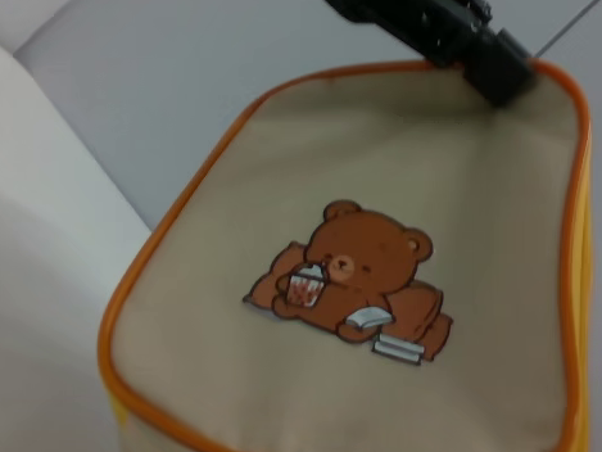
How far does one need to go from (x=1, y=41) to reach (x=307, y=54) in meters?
0.314

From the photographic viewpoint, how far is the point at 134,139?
731mm

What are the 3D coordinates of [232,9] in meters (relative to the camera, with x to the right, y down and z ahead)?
(-0.064, -0.204, 0.736)

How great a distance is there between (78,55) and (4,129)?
22.1 cm

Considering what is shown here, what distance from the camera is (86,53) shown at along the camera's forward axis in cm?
78.9

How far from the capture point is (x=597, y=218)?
21.56 inches

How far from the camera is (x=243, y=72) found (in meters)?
0.708

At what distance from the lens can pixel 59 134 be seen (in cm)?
71.3

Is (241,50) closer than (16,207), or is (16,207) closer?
(16,207)

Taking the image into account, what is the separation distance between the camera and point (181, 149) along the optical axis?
0.706m

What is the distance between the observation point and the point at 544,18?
0.612m

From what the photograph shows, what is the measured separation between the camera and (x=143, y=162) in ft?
2.355

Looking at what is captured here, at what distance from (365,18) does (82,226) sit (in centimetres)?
38.9

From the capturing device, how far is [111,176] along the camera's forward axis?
727mm

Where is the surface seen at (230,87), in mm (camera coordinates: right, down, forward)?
(-64, -125, 708)

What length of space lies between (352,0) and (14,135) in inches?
17.53

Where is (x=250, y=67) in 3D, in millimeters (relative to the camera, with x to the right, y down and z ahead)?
(-45, -144, 706)

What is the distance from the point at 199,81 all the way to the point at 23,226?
28.8cm

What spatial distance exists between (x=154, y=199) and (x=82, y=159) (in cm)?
7.4

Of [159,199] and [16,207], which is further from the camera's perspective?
[159,199]
